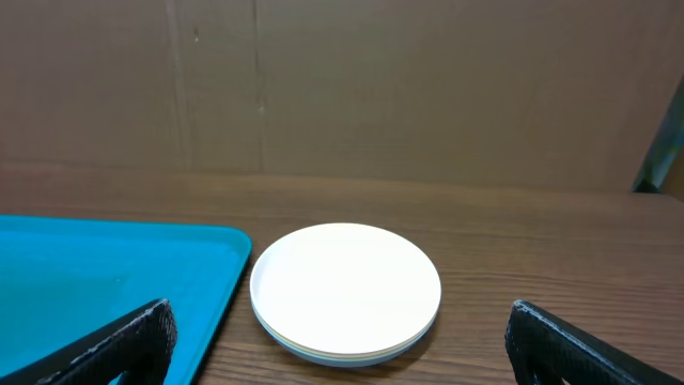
Which is the closer of the two, the point at 387,329 or the point at 188,125? -> Going with the point at 387,329.
How much more distant from the viewpoint is the point at 330,163 than the point at 467,66? -> Looks like 82 mm.
Compute the depth of the point at 664,225 in camera coordinates. -> I'd estimate 499 mm.
How far away does the point at 581,54 sit from the point where this was shot? -> 519 mm, roughly.
Need depth of the point at 241,181 from the camera. -> The camera is 607 mm from the point at 241,181.
How far would I have to move to get from the point at 241,181 to the point at 581,54 in a straight line? -> It's about 578 mm.
Tell me the distance between the point at 387,329 and the point at 467,66. -> My estimate is 425 mm.
